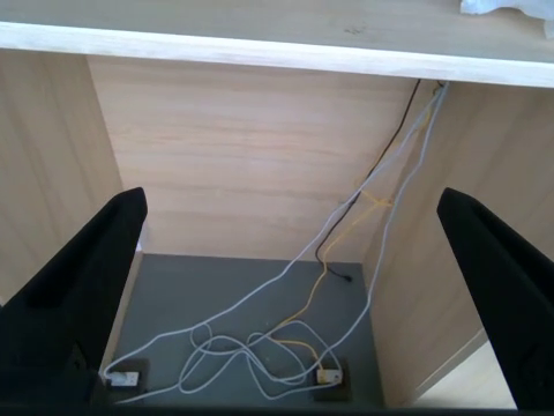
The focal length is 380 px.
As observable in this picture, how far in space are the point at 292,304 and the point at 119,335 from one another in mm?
521

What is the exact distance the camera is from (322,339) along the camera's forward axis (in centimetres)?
115.2

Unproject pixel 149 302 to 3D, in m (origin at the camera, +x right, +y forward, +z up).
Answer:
(-0.392, 1.184, -0.290)

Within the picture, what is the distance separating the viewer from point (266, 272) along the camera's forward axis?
1.280 meters

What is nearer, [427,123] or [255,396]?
[427,123]

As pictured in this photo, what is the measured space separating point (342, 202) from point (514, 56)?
0.849m

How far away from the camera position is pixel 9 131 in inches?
22.51

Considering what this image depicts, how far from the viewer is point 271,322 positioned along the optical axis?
1.170m

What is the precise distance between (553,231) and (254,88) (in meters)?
0.605

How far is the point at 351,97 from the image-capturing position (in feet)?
2.844

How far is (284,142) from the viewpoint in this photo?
3.146ft

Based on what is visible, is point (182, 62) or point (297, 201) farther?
point (297, 201)

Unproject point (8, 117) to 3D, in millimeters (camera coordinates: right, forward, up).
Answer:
(-397, 568, 134)

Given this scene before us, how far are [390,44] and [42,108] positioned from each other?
2.026 feet

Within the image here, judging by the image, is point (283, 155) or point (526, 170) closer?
point (526, 170)

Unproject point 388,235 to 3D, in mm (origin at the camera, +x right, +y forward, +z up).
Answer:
(311, 1088, -76)

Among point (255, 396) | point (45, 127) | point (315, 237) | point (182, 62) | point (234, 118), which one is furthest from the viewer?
point (315, 237)

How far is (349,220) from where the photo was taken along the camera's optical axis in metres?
1.158

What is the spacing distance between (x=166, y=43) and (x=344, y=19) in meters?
0.133

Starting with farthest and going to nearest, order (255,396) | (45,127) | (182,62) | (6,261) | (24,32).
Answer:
(255,396) → (182,62) → (45,127) → (6,261) → (24,32)

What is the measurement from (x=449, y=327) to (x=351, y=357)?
1.400 ft

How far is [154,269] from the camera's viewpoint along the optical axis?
4.127 feet

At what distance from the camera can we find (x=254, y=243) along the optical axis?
1251 millimetres
